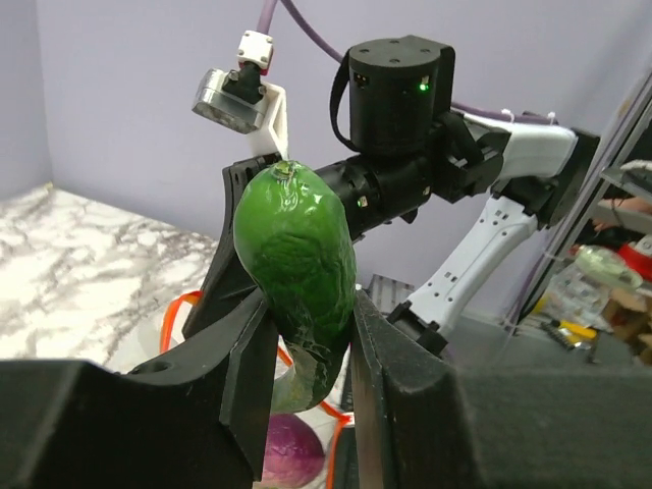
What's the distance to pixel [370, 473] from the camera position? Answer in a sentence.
The distance between the lens and pixel [370, 473] is 7.3 cm.

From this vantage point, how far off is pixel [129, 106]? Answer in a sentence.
In this image, the depth of pixel [129, 106] is roughly 77.5 cm.

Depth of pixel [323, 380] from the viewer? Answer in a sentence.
Pixel [323, 380] sits 15.0 cm from the camera.

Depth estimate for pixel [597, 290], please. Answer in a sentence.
Relative to the camera, pixel [597, 290] sits at a depth of 89.0 cm.

